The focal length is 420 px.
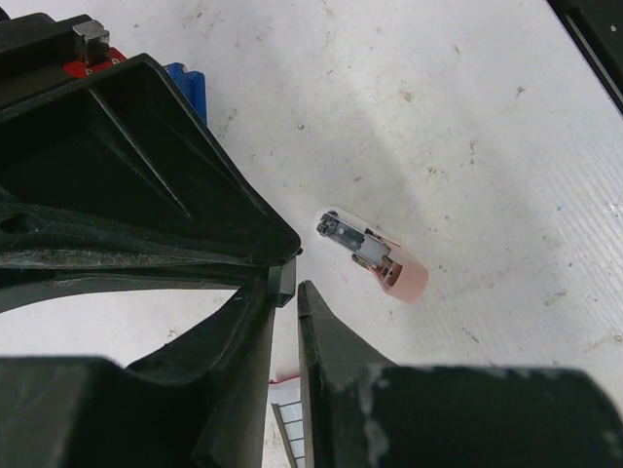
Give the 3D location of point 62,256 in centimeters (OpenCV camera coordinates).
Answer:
(-6.8, 0.6, 11.2)

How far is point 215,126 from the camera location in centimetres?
35.6

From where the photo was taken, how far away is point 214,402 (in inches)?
2.37

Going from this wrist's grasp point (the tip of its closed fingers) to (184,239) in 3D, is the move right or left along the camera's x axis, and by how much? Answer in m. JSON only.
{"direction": "left", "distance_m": 0.027}

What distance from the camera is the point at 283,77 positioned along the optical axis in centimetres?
33.4

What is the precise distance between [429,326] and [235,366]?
0.228 m

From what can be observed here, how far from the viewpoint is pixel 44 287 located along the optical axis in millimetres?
130

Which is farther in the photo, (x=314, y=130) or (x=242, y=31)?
(x=242, y=31)

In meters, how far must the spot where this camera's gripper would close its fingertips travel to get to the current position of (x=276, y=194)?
0.189

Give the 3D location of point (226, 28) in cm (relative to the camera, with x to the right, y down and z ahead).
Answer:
(-7.3, -17.5, 35.7)

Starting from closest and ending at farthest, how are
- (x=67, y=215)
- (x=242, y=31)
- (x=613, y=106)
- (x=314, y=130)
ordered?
(x=67, y=215), (x=613, y=106), (x=314, y=130), (x=242, y=31)

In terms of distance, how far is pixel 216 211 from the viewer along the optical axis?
133 mm

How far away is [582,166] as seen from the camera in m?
0.254

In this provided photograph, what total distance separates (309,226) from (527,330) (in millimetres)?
160

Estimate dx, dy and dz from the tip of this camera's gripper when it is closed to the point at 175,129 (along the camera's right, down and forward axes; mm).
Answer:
(-34, -53, -13)

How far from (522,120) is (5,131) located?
0.270 meters

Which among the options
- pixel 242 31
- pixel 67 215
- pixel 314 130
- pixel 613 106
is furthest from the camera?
pixel 242 31

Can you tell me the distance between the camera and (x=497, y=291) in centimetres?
26.8

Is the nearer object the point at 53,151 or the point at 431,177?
the point at 53,151

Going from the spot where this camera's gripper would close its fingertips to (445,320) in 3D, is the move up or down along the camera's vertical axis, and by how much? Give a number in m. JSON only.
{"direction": "down", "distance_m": 0.038}

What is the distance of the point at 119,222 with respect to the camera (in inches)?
4.41

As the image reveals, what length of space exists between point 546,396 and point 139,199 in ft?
0.379

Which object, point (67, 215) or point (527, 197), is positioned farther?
point (527, 197)

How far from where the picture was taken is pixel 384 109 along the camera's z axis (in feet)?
0.989

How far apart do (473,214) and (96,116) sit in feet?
0.752

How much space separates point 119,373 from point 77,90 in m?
0.105

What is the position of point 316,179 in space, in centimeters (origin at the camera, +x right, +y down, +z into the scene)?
(0.4, -4.1, 31.9)
